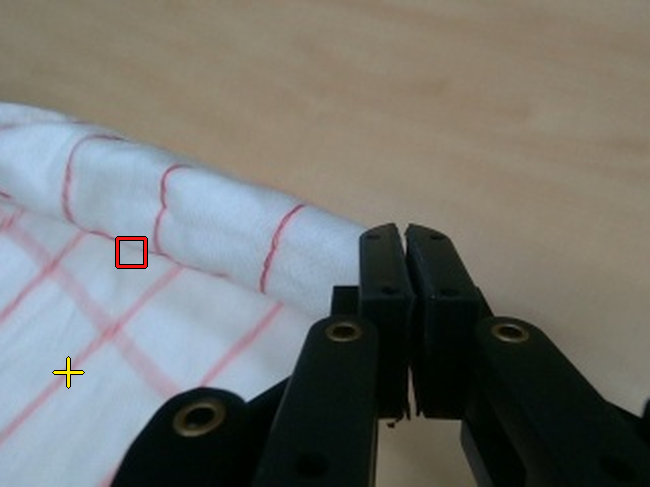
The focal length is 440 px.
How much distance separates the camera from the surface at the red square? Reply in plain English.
Seen from the camera, the surface at the red square lies at a depth of 0.195 m.
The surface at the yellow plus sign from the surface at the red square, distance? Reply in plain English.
The vector from the surface at the yellow plus sign to the surface at the red square has a length of 0.052 m.
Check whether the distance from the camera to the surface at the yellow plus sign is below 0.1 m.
no
